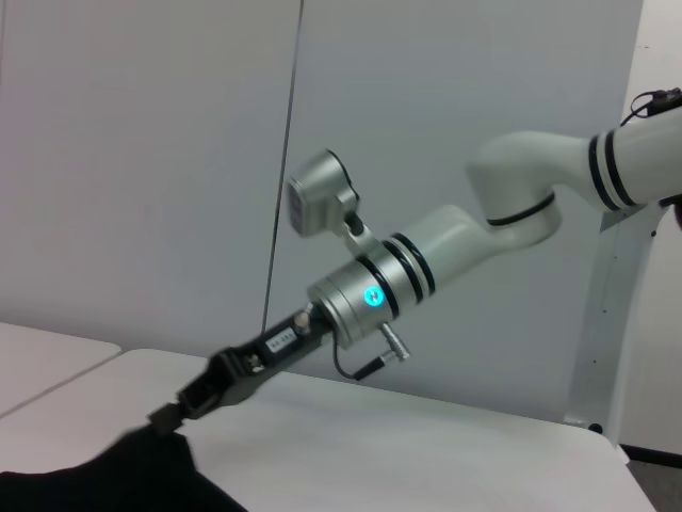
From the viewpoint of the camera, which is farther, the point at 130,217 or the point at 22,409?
the point at 130,217

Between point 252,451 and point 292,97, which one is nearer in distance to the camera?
point 252,451

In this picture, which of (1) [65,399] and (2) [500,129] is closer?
(1) [65,399]

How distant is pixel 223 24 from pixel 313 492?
54.6 cm

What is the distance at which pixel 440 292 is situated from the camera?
0.789m

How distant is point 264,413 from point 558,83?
49.4 centimetres

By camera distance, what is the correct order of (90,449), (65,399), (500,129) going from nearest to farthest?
(90,449) < (65,399) < (500,129)

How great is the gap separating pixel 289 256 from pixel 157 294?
179mm

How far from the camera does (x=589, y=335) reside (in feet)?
5.861

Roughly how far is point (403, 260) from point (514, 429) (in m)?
0.308

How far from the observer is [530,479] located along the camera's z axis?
59.7 cm

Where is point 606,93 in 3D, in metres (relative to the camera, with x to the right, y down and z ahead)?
(0.311, -0.190, 0.747)

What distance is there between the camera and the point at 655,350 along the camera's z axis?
225.6 cm

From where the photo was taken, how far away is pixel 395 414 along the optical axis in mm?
717

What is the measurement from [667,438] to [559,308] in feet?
6.098

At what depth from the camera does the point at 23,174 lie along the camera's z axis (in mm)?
826

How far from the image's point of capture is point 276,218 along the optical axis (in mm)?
810

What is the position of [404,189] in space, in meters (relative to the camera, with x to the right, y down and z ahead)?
(0.086, -0.085, 0.785)

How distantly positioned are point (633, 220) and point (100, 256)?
142.8 cm

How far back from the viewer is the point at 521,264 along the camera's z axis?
2.543 ft

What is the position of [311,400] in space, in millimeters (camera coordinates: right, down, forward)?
(-24, 157, 724)

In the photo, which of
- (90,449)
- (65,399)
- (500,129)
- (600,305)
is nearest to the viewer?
(90,449)

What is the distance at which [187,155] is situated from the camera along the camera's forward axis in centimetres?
80.7
